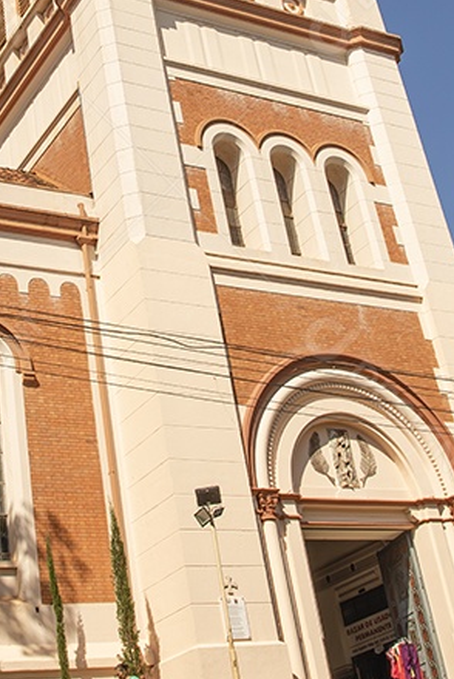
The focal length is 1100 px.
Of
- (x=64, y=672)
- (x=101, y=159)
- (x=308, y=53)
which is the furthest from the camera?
(x=308, y=53)

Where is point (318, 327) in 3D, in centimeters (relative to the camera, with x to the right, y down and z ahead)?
(159, -23, 1948)

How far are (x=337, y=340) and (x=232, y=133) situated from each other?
4.34 metres

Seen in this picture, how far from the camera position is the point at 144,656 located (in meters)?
16.3

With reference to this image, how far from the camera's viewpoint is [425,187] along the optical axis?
73.2ft

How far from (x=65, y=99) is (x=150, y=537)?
8689 millimetres

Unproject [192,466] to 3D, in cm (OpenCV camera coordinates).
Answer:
(-52, 182, 1654)

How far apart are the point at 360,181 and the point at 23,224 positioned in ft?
23.4

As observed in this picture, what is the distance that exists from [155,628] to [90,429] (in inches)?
124

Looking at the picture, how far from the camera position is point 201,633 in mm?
15550

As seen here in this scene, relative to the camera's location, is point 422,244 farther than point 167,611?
Yes

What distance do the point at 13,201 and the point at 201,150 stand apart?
365 centimetres

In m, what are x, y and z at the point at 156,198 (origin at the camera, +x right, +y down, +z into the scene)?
(-1.18, -2.37, 18.31)

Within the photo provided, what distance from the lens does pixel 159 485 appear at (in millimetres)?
16535

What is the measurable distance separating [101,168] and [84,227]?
3.82 ft

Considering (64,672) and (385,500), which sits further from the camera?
(385,500)

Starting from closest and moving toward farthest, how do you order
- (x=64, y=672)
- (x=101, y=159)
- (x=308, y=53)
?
(x=64, y=672) < (x=101, y=159) < (x=308, y=53)

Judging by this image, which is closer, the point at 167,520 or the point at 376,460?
the point at 167,520

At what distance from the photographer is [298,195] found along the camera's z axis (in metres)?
21.1

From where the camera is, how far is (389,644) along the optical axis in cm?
2037

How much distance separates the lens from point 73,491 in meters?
17.1

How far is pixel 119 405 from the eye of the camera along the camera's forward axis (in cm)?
1780

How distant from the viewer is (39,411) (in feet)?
56.7
